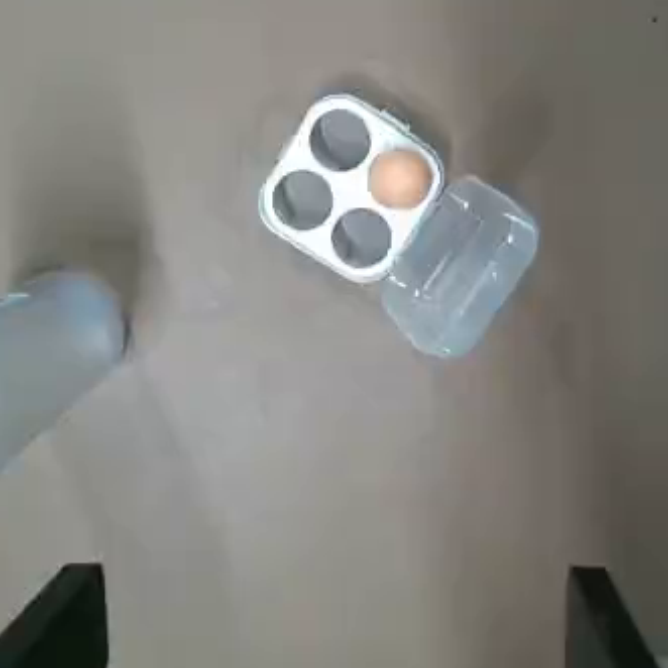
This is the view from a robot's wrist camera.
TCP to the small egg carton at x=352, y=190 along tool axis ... 14.8 in
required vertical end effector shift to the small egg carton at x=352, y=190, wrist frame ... 3.6 in up
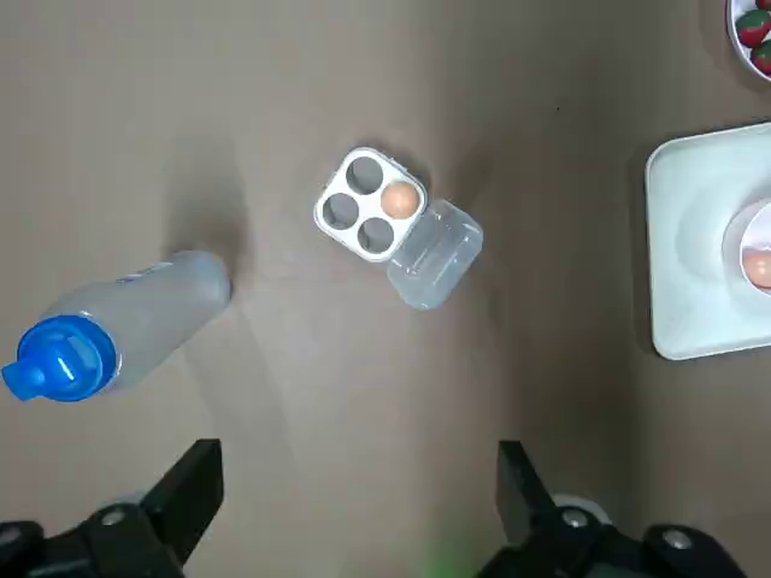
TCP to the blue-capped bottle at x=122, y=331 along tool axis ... 7.5 in
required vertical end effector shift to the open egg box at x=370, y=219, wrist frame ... 3.5 in up
